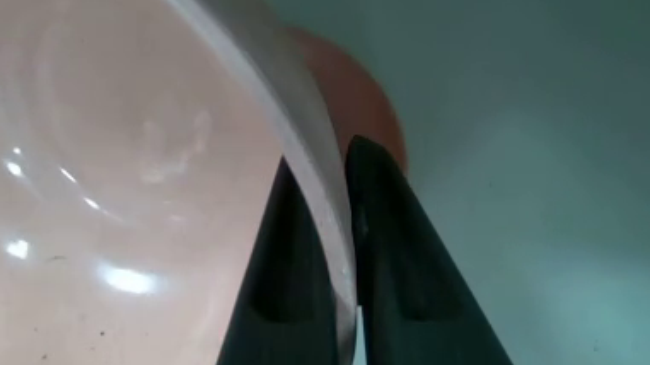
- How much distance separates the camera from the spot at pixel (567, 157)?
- about 20.4 cm
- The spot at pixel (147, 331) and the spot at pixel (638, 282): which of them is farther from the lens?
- the spot at pixel (638, 282)
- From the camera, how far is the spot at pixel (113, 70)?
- about 14.2 cm
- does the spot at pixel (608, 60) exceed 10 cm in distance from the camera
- yep
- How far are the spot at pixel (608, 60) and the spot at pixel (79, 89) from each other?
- about 19.3 cm
